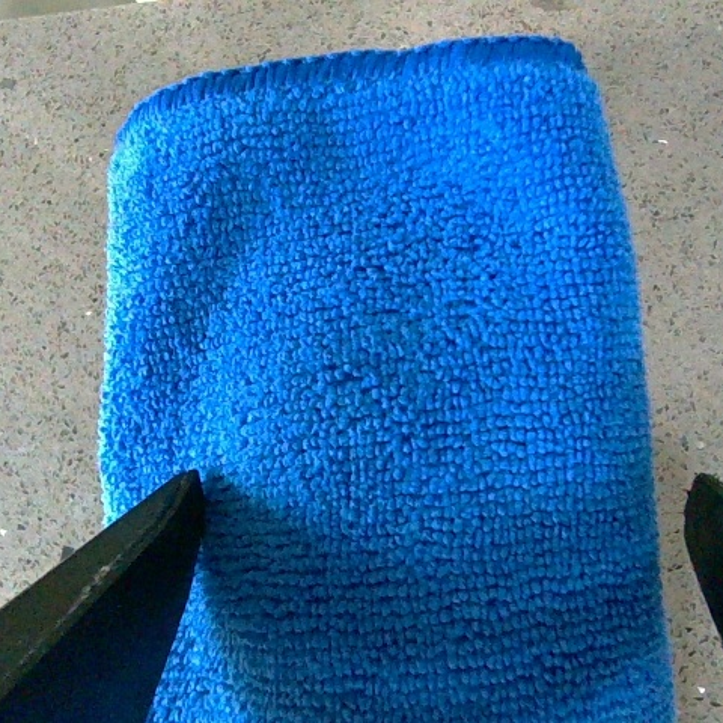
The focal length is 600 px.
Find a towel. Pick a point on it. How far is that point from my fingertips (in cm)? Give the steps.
Where the fingertips would meet: at (436, 497), depth ≈ 10.2 cm
Towel: at (371, 302), depth ≈ 9.5 cm
Ahead = object depth − fingertip depth = 9.5 − 10.2 = -0.7 cm
Right of the fingertips ≈ -1.1 cm
Down from the fingertips ≈ -3.2 cm
Straight-line distance = √(ahead² + right² + down²) = √((-0.7)² + (-1.1)² + (-3.2)²) = 3.5 cm
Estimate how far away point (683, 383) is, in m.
0.234
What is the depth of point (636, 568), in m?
0.088
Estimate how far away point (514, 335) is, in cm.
9.2
